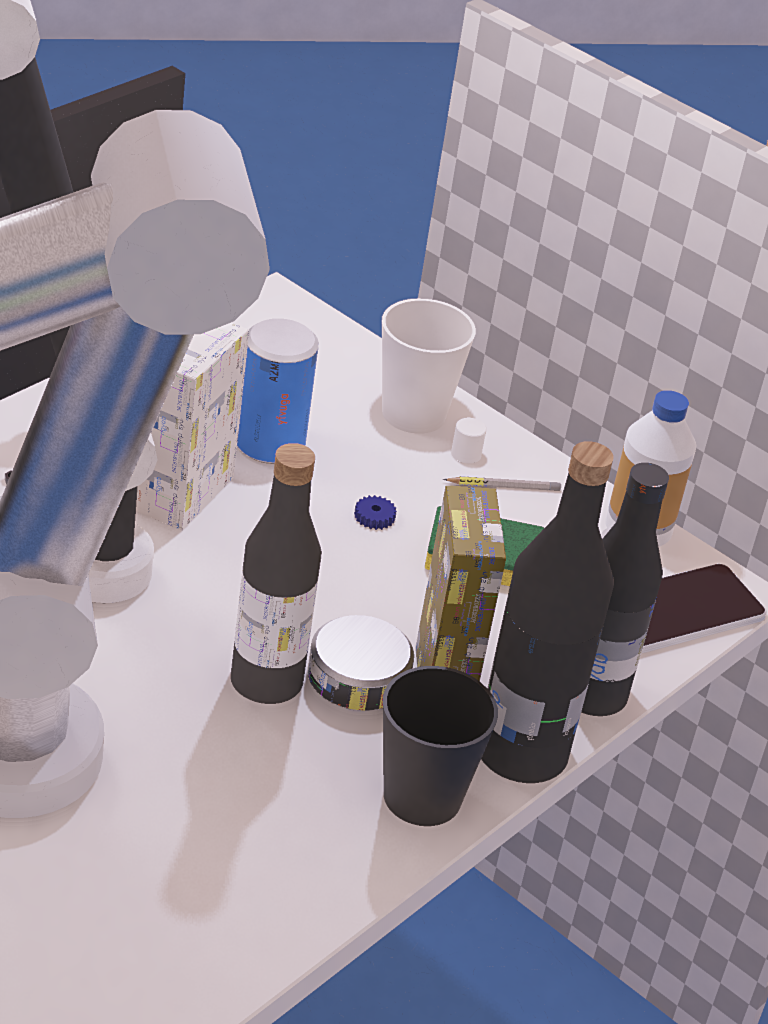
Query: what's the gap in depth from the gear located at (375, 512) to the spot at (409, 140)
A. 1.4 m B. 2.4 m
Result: B
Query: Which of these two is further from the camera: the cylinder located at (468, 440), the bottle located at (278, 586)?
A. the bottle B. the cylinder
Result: B
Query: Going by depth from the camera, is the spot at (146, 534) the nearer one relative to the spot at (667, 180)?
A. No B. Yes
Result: B
